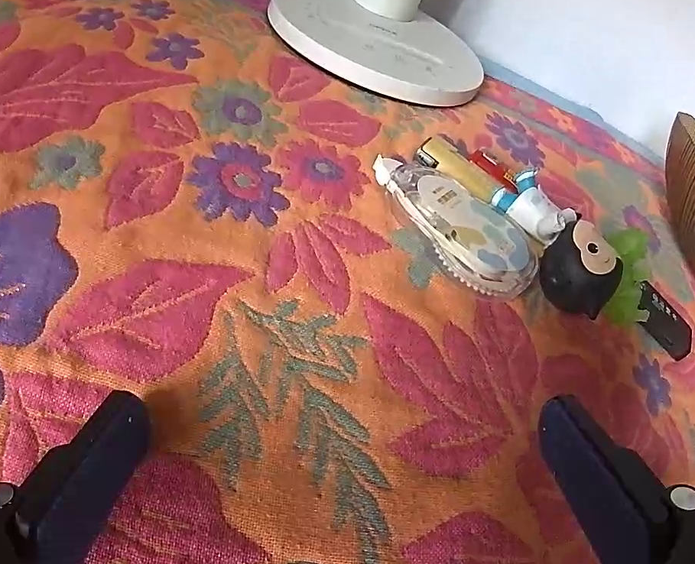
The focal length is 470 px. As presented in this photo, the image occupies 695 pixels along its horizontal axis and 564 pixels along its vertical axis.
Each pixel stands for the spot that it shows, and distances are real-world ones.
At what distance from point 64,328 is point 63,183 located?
58 mm

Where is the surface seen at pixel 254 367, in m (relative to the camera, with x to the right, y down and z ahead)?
(-0.027, 0.025, 0.132)

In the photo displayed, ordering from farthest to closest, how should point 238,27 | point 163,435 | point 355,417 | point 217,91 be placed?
1. point 238,27
2. point 217,91
3. point 355,417
4. point 163,435

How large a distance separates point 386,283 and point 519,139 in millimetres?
188

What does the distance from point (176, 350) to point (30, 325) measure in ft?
0.144

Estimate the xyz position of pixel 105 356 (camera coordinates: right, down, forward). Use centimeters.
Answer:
(-6.6, 2.1, 11.5)

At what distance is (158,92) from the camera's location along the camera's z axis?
0.186 meters

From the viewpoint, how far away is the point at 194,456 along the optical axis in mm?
110

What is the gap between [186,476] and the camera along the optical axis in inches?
4.16

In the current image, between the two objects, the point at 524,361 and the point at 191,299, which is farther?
the point at 524,361

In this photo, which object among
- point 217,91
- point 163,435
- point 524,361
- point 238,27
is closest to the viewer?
point 163,435

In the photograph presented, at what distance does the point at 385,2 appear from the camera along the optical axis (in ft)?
0.968

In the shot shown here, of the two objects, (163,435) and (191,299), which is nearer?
(163,435)

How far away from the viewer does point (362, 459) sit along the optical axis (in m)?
0.126

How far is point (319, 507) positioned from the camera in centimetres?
11.3

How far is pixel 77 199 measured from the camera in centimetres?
13.9

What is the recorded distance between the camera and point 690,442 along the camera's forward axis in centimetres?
18.0

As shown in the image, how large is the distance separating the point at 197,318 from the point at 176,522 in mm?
60

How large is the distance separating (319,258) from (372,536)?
9.4 centimetres

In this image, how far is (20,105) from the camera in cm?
15.0

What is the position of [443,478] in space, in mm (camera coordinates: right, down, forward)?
(29, 59, 130)

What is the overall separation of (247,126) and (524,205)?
126mm

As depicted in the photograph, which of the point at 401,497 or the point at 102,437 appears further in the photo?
the point at 401,497
